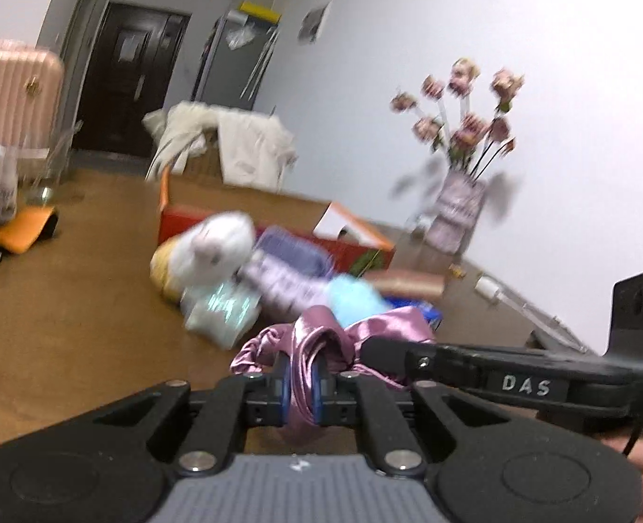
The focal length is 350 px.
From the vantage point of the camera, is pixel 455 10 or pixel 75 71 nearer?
pixel 455 10

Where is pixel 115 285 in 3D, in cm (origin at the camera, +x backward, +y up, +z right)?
(-30.8, -2.3, -20.5)

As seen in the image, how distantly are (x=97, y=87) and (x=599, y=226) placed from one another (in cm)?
503.8

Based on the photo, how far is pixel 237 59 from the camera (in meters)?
2.719

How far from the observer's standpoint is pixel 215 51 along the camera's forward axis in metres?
2.598

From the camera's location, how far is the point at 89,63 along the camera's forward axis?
326.2 cm

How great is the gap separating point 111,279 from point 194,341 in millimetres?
123

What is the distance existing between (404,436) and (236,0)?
15.448 ft

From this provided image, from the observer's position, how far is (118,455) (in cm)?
5.2

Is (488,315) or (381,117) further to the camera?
(381,117)

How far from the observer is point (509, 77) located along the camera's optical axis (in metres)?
0.645

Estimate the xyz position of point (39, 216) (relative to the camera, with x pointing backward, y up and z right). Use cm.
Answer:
(-32.2, 5.8, -33.9)

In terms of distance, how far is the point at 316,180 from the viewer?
187.6cm

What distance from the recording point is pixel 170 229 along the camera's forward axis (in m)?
0.360

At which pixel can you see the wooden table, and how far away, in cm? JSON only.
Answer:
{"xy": [59, 325], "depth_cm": 22.5}

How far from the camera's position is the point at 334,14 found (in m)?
1.883

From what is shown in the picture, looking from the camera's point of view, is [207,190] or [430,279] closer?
[430,279]

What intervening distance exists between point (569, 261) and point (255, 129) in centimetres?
114.6
